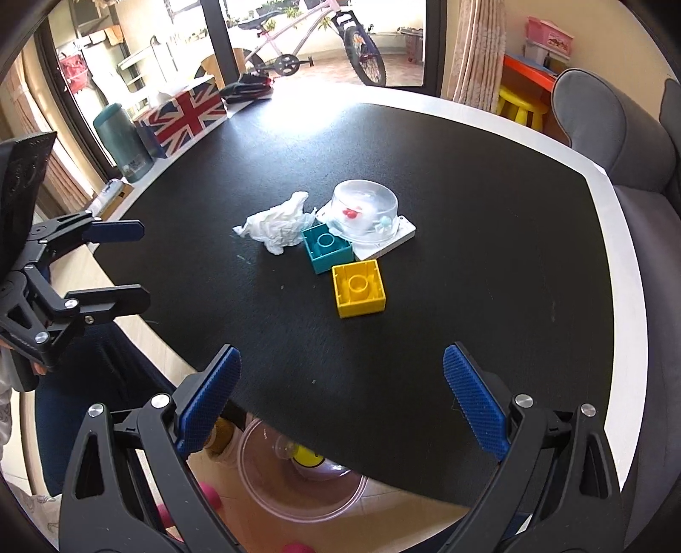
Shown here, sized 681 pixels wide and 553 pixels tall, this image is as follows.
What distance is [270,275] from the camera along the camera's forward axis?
0.692 ft

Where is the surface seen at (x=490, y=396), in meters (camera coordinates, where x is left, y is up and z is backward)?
(-0.051, -0.040, -0.071)

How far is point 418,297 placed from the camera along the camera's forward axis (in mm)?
188

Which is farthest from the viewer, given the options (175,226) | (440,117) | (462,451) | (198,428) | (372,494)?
(372,494)

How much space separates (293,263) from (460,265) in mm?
138

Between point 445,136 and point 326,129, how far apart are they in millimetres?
167

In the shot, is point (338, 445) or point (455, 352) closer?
point (455, 352)

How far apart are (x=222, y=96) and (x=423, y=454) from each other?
0.666 m

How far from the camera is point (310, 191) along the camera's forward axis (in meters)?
0.260

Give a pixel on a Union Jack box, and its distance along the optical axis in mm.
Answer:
[187, 113], 353 mm

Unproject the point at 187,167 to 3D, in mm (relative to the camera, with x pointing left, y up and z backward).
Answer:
(238, 169, -332)

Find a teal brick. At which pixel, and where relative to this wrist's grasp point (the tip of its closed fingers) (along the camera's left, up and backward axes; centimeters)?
(327, 248), offset (1.1, 5.7, -6.5)

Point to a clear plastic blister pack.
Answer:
(366, 213)

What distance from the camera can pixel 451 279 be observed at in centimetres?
19.3

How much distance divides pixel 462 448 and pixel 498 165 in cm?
30.9

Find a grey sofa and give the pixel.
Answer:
[613,128]

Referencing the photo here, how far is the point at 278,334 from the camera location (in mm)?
184

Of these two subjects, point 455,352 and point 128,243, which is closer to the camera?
point 455,352

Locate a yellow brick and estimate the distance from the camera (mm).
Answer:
(359, 288), 179 mm

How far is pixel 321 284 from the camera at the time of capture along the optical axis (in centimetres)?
20.2

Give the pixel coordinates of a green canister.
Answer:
[124,143]

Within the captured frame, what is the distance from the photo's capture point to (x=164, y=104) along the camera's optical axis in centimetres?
30.4

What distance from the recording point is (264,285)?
0.678 ft
